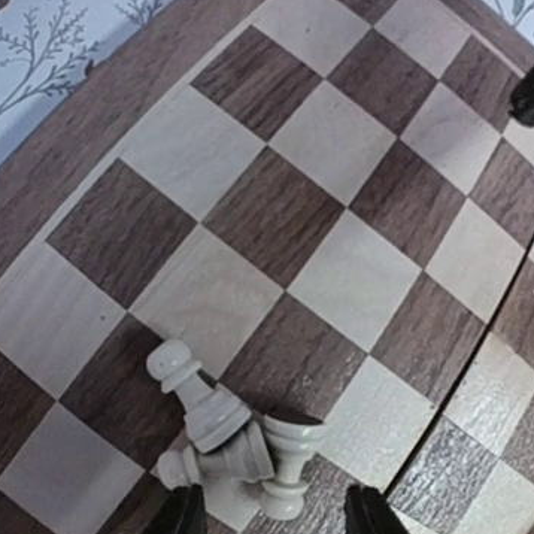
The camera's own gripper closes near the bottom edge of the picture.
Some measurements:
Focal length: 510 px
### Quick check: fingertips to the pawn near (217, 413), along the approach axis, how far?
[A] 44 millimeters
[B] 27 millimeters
B

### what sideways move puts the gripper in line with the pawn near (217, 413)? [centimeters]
1.4 centimeters left

